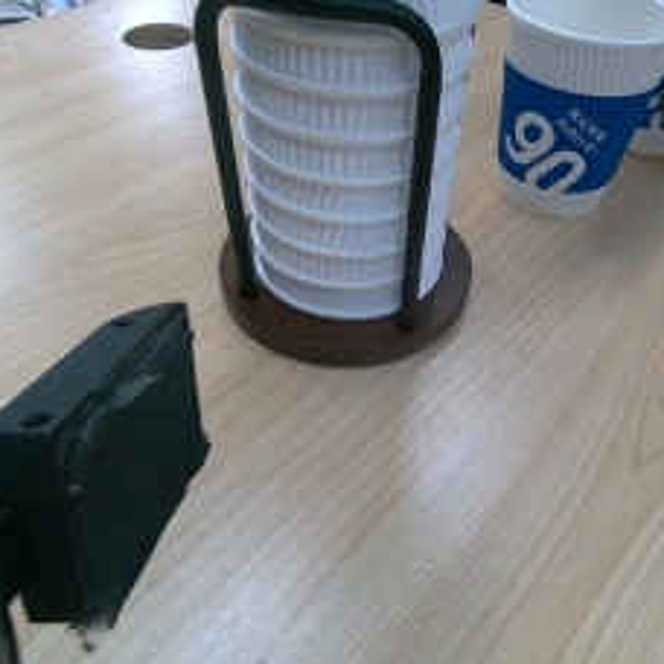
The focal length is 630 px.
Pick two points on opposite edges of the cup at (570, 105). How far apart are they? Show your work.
Actual size ~ 6.4 cm
Edges: (501, 101), (643, 111)
Size in pixels = sqrt((643 - 501)**2 + (111 - 101)**2) = 142 px
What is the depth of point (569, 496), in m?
0.21
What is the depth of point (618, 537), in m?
0.20
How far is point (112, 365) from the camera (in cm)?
8.0
